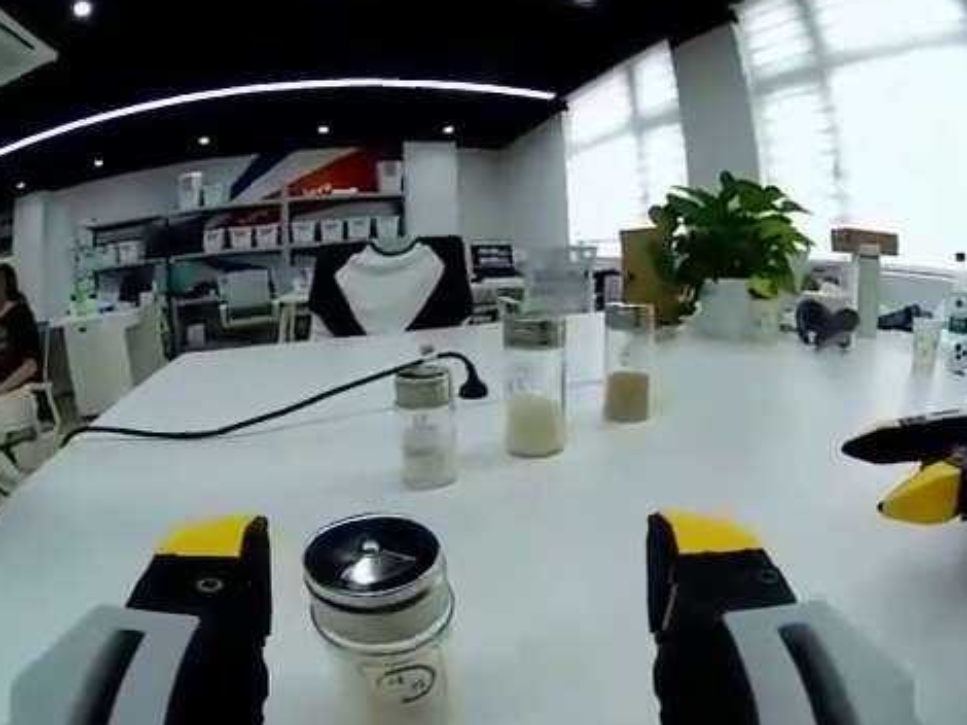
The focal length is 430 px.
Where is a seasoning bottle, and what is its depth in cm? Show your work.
Pixel: (533, 334)
Edge pixels: (534, 314), (534, 456)
Size in the image = 456 - 314 = 142 px
True size: about 12.4 cm
Distance from the camera = focal length * true size / size in the image = 430 * 12.4 / 142 = 37.5 cm
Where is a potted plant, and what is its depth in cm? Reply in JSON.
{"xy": [729, 239], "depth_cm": 76.5}
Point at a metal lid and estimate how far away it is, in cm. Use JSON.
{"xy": [369, 561], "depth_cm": 11.2}
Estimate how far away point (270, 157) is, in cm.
478.0
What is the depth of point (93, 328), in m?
2.246
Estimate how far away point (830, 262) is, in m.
1.549
